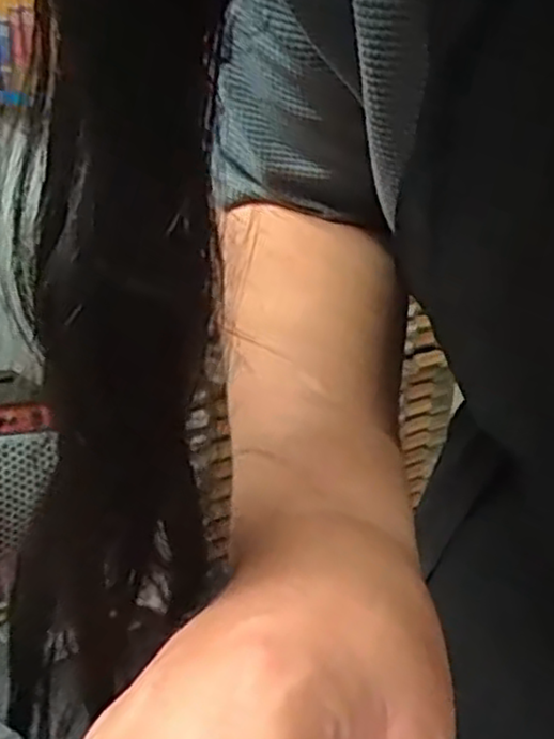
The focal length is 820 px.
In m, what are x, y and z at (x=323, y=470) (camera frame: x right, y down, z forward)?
(0.016, 0.035, 0.281)

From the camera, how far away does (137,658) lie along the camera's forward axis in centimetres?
25.3

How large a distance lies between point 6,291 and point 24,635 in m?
1.07

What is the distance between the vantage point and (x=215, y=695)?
0.573ft

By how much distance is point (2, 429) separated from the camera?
3.979 ft

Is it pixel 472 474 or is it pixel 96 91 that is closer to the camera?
pixel 96 91

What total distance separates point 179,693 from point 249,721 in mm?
21

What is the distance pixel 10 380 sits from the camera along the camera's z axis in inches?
51.06

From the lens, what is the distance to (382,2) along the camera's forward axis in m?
0.23

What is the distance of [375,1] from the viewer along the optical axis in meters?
0.24

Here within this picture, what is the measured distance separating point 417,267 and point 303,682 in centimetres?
16.4

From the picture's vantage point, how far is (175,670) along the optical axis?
190 mm

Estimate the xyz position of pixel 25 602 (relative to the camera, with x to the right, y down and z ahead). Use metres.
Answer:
(-0.074, 0.069, 0.245)

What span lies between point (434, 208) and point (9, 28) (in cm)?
110.5

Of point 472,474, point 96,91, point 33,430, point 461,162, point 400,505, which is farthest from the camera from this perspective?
point 33,430

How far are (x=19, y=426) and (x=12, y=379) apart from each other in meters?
0.10

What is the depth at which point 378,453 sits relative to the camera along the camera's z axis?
0.29 metres

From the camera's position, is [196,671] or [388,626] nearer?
[196,671]

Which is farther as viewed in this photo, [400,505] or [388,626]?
[400,505]

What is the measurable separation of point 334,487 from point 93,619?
87 mm

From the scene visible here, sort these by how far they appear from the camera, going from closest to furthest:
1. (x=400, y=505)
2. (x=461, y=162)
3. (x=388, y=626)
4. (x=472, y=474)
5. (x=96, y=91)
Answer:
(x=96, y=91), (x=388, y=626), (x=461, y=162), (x=400, y=505), (x=472, y=474)

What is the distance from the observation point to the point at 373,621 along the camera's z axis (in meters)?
0.20

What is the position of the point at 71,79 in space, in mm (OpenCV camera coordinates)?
(-42, -60, 173)
